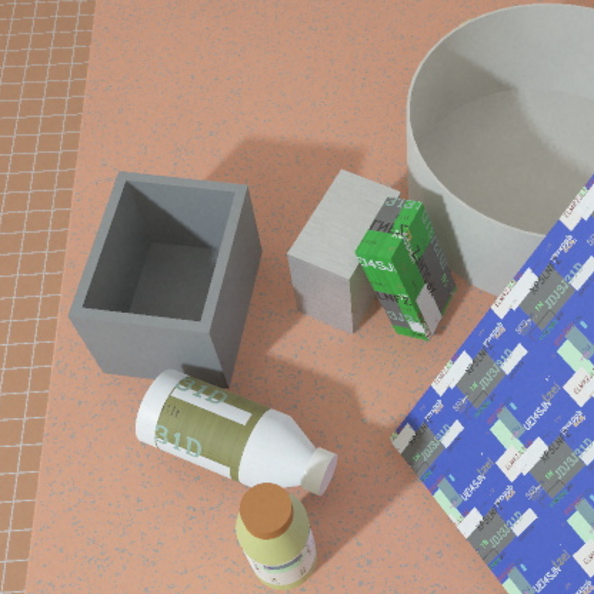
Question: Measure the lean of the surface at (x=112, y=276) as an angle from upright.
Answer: 0°.

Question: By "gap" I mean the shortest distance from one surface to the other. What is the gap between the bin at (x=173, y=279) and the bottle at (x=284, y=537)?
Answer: 11.3 cm.

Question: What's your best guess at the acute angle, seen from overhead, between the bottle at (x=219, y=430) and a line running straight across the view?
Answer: 26°.

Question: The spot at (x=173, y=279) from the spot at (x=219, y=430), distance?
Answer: 16.4 cm.

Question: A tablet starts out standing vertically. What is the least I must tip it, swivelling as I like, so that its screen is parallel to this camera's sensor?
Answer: 59°.

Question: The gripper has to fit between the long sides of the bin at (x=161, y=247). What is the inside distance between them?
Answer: 8.2 cm.

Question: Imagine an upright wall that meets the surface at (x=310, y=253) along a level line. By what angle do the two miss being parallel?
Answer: 89°.

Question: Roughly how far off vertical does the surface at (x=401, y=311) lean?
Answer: 0°.

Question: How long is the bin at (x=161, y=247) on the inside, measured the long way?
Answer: 10.9 cm.

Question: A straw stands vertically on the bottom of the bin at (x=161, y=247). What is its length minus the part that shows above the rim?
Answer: 8.1 cm.

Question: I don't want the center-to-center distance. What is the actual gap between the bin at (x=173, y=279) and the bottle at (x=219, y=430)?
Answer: 0.4 cm.

